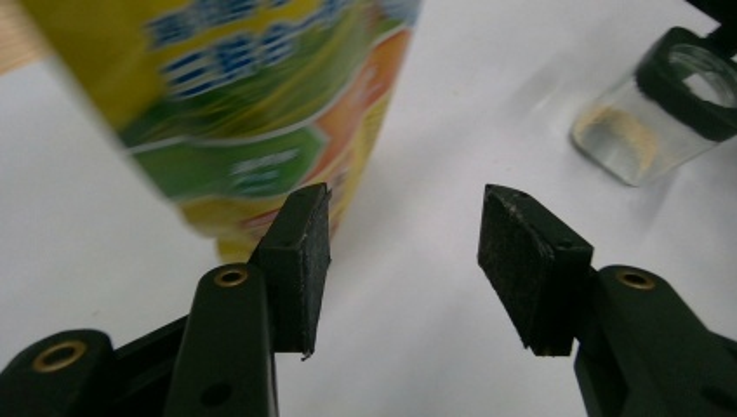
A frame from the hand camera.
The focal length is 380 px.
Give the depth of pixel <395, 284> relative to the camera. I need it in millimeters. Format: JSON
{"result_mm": 222}

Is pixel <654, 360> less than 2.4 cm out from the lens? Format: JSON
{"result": false}

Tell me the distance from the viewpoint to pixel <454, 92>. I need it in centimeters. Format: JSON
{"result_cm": 30.1}

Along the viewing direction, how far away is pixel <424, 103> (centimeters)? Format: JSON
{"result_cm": 28.9}

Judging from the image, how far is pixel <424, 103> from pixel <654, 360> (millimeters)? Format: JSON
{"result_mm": 258}

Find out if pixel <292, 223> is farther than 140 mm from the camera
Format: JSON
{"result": false}

